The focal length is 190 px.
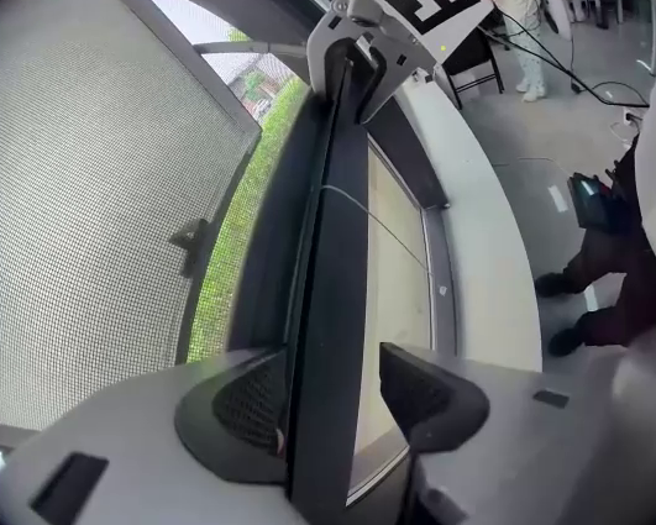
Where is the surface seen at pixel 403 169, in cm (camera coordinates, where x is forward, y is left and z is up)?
(60.0, -27.0, 33.5)

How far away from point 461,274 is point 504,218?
11.94 inches

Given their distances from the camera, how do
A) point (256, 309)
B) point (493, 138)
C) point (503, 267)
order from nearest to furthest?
point (256, 309)
point (503, 267)
point (493, 138)

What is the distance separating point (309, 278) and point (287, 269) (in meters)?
0.01

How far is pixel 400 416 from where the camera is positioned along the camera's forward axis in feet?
0.23

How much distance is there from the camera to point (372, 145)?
521 mm

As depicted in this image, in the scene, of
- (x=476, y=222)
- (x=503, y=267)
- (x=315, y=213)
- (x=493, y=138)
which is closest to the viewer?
(x=315, y=213)

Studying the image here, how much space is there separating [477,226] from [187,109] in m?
1.02

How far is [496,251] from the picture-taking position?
0.56 metres

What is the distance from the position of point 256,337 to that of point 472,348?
72.3 centimetres

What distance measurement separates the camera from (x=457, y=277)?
625 millimetres

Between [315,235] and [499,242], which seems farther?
[499,242]

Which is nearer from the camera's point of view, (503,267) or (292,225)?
(292,225)

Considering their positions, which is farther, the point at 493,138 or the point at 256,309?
the point at 493,138

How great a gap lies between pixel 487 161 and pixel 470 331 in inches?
31.20

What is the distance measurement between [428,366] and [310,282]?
7.1 centimetres

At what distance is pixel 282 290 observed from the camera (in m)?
0.10

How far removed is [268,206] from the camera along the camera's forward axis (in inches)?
4.12

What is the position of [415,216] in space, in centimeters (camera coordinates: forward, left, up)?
(74.7, -37.9, 19.7)

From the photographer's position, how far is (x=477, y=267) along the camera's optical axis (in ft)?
1.92

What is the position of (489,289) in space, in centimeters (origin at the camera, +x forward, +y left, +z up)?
(53.5, -57.5, -10.2)

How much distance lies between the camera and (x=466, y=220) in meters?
0.66

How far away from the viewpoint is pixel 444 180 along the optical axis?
0.78 metres
